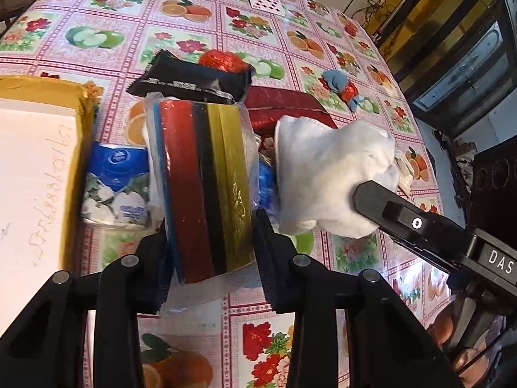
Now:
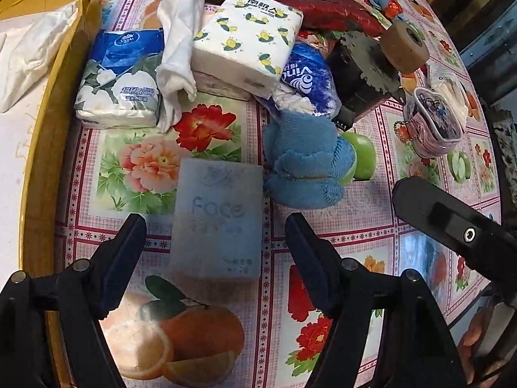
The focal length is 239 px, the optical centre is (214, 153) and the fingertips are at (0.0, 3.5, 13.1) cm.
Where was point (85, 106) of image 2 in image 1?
[91, 217]
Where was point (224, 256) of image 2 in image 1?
[197, 321]
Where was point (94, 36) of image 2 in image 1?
[90, 146]
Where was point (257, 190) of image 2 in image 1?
[219, 278]
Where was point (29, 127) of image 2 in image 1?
[40, 221]
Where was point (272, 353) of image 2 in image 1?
[234, 382]
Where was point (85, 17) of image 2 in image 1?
[83, 131]
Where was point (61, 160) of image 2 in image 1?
[72, 253]
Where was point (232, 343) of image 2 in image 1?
[204, 376]
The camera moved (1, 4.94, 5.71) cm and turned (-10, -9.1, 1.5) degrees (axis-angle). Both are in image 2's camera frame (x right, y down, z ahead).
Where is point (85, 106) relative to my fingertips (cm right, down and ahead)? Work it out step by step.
In image 1: (91, 217)
Lens distortion: too large to triangulate
Estimated depth ≈ 12.6 cm
Right of the camera ≈ -7.8 cm
Down from the camera ≈ -2.8 cm
Offset = (right, down, depth) - fingertips = (-7.8, -2.8, 12.6) - (0.0, 3.5, 13.1) = (-7.8, -6.3, -0.5) cm
Between the fingers? no
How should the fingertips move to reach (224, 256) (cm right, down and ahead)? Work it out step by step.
In image 1: (197, 321)
Lens distortion: too large to triangulate
Estimated depth ≈ 11.4 cm
Right of the camera ≈ 0.5 cm
Down from the camera ≈ 5.2 cm
Offset = (right, down, depth) - fingertips = (0.5, 5.2, 11.4) - (0.0, 3.5, 13.1) = (0.5, 1.7, -1.7) cm
Between the fingers? maybe
